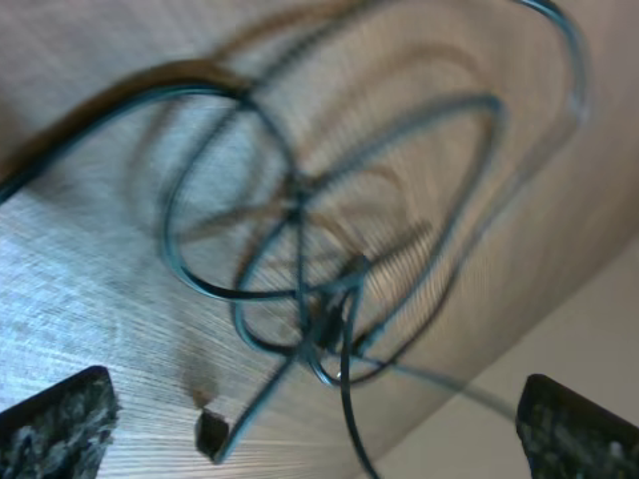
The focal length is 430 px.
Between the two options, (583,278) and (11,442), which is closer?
(11,442)

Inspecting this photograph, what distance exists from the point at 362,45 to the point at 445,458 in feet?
2.267

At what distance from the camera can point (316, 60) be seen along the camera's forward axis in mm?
114

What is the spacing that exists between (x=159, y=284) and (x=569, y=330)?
698 millimetres

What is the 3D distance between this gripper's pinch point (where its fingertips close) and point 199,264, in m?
0.064

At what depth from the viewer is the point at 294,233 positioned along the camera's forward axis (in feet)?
0.521

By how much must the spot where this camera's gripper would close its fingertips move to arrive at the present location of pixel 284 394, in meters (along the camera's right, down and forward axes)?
(-0.020, 0.058, 0.161)

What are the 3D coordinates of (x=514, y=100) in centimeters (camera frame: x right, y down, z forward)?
(8.5, -6.1, 18.8)

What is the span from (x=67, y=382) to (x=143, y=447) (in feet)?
0.465

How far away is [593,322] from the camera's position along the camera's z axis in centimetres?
65.6

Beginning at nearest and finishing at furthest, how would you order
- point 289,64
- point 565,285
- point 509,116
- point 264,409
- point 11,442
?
point 11,442
point 289,64
point 509,116
point 264,409
point 565,285

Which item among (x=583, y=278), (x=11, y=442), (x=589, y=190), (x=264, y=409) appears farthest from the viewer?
(x=583, y=278)

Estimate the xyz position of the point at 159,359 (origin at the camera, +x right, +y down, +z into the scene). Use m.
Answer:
(-0.060, 0.045, 0.161)

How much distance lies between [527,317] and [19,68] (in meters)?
0.631

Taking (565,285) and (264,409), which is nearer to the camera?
(264,409)

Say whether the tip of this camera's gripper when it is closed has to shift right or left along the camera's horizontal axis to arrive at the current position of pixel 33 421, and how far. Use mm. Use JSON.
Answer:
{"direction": "left", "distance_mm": 46}

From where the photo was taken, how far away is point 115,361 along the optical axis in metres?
0.147

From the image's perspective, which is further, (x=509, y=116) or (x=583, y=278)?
(x=583, y=278)

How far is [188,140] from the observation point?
0.108 metres

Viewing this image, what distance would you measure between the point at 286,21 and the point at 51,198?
0.068m

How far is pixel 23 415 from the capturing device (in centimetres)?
6.9

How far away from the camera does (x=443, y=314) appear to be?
34.2 cm

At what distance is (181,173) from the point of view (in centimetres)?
11.3

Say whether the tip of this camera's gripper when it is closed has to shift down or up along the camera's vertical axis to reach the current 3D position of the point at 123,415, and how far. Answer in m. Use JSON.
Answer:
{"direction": "down", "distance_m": 0.037}

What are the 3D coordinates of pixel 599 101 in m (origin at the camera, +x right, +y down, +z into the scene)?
(0.160, -0.079, 0.244)

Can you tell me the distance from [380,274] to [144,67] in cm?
15.9

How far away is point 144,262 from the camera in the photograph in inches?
4.95
